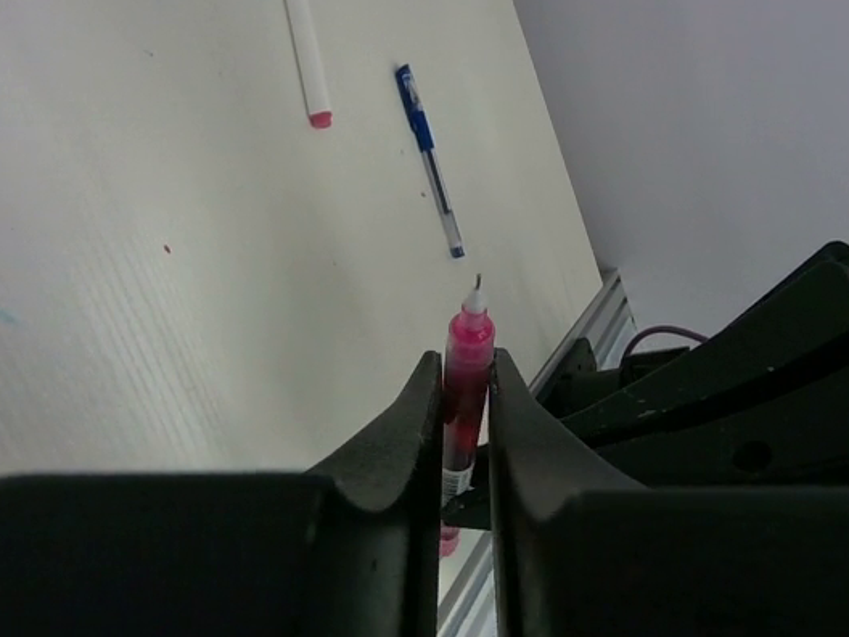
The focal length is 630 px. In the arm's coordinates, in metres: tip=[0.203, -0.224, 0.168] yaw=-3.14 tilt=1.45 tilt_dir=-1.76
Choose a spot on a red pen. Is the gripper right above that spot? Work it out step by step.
Red pen: pixel (470, 333)
Spot straight below the gripper: (90, 446)
Error right in the image ≈ -0.024 m, ignoring height (the point only appears right of the landing spot because of the viewpoint)
Error up in the image ≈ -0.005 m, ignoring height (the point only appears above the landing spot because of the viewpoint)
Image right, in the arm's axes = (cos(yaw), sin(yaw)) = (cos(-3.14), sin(-3.14)) = (-1.000, -0.002)
Image up, in the arm's axes = (-sin(yaw), cos(yaw)) = (0.002, -1.000)
Move = error right × image right + error up × image up = -0.024 × (-1.000, -0.002) + (-0.005) × (0.002, -1.000) = (0.024, 0.005) m
New position = tip + move = (0.203, -0.224) + (0.024, 0.005) = (0.227, -0.219) m
Distance to move = √(0.024² + 0.005²) = 0.025 m
Lined up (within 0.02 m)? 0.025 ≥ 0.02, so no
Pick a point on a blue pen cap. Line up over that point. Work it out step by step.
Blue pen cap: pixel (406, 81)
Spot straight below the gripper: (90, 446)
Error right in the image ≈ 0.147 m
Error up in the image ≈ 0.294 m
Image right, in the arm's axes = (cos(yaw), sin(yaw)) = (cos(-3.14), sin(-3.14)) = (-1.000, -0.002)
Image up, in the arm's axes = (-sin(yaw), cos(yaw)) = (0.002, -1.000)
Move = error right × image right + error up × image up = 0.147 × (-1.000, -0.002) + 0.294 × (0.002, -1.000) = (-0.146, -0.294) m
New position = tip + move = (0.203, -0.224) + (-0.146, -0.294) = (0.057, -0.518) m
Distance to move = √((-0.146)² + (-0.294)²) = 0.328 m
Already lined up (within 0.02 m)? 0.328 ≥ 0.02, so no
